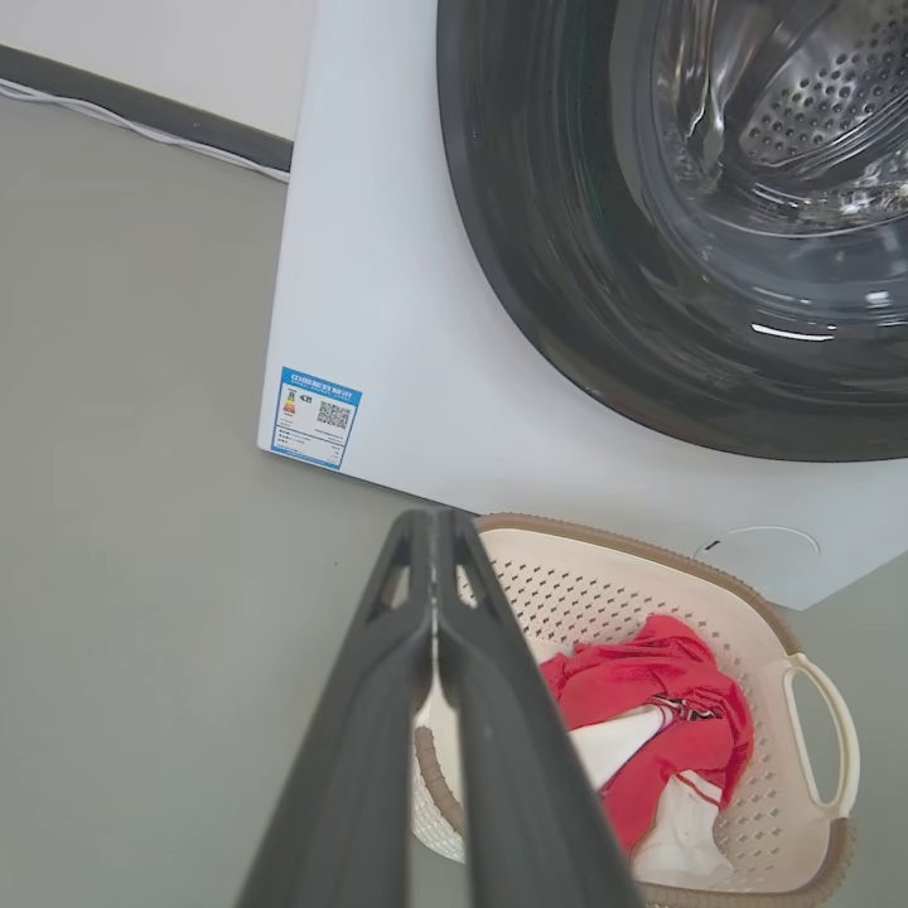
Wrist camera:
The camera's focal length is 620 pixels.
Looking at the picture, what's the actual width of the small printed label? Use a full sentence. The small printed label measures 68 millimetres across.
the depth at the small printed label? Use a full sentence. The small printed label sits 526 millimetres from the camera.
